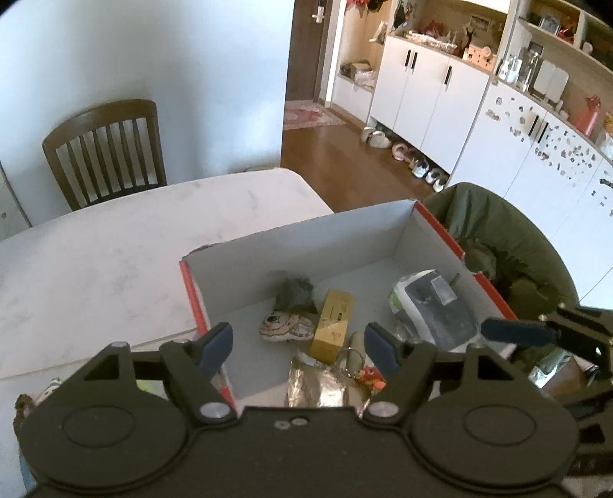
Ranking the wooden chair at (103,149) and the gold carton at (333,320) by depth, the farther comes out as the wooden chair.
The camera depth at the silver foil packet at (318,387) is 256 millimeters.
In this image, the depth of the green jacket at (509,245) is roughly 504 millimeters.
